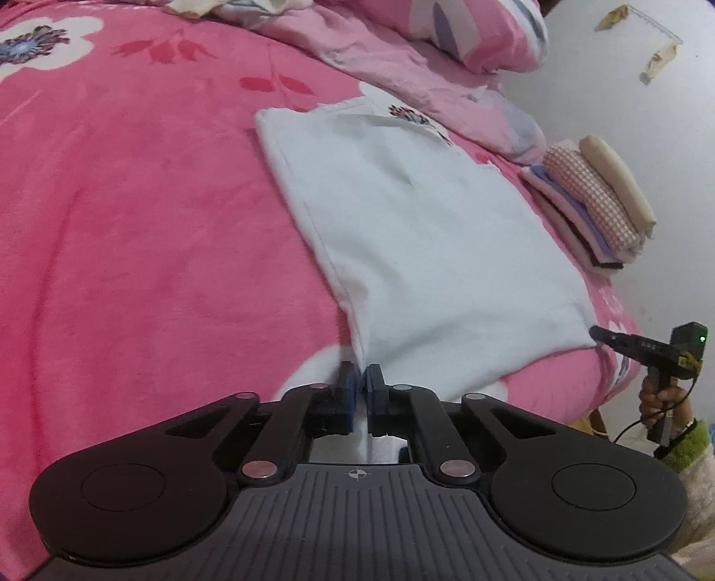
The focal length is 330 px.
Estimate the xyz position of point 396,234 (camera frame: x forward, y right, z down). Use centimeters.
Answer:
(22.8, 2.6, -4.0)

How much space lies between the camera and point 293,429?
0.078 m

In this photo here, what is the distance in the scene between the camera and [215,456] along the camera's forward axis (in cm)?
6.4

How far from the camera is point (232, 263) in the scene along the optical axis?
16.1cm

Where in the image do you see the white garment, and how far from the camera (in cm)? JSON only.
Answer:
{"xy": [429, 250], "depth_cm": 23.8}

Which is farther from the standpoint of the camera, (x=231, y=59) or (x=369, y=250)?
(x=231, y=59)

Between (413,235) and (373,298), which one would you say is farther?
(413,235)

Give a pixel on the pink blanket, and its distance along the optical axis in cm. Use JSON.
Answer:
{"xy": [134, 233], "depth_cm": 13.6}

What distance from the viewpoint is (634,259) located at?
0.570 metres

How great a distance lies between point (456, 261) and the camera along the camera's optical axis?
250mm

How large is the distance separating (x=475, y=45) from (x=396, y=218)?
0.644m

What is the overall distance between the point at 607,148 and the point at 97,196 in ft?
2.622

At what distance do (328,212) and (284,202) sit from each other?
3.0 centimetres

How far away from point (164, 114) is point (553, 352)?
40.6cm

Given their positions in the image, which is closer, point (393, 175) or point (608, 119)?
point (393, 175)

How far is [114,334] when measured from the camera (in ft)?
0.356

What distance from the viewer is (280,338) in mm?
155

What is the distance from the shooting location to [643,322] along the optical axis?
1.108m

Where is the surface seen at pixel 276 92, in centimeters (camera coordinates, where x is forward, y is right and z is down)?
(31.2, -9.0, -22.1)
